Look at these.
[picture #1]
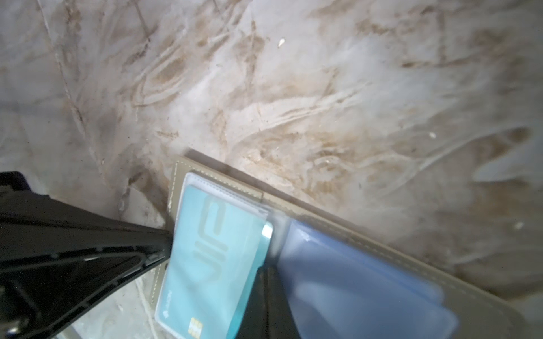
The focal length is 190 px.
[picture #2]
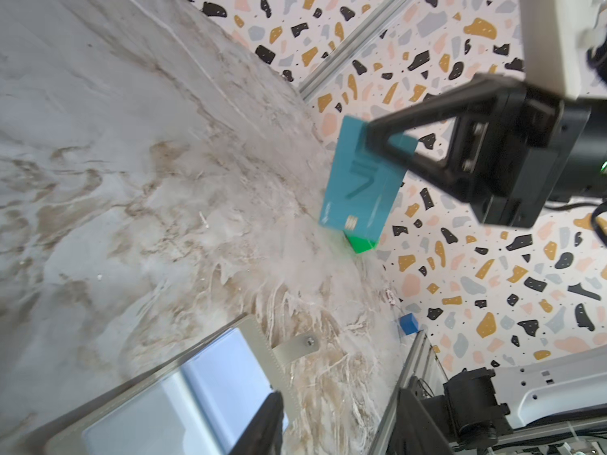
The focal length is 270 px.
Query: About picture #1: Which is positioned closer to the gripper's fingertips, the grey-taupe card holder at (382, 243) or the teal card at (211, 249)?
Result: the teal card
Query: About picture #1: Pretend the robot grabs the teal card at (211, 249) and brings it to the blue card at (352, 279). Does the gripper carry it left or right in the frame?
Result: right
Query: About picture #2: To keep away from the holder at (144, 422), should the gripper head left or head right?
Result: right
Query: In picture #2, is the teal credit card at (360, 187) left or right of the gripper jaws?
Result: right
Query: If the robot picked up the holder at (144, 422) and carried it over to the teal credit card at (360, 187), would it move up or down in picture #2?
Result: up
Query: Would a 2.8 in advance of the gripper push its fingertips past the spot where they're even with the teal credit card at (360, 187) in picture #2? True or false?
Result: false
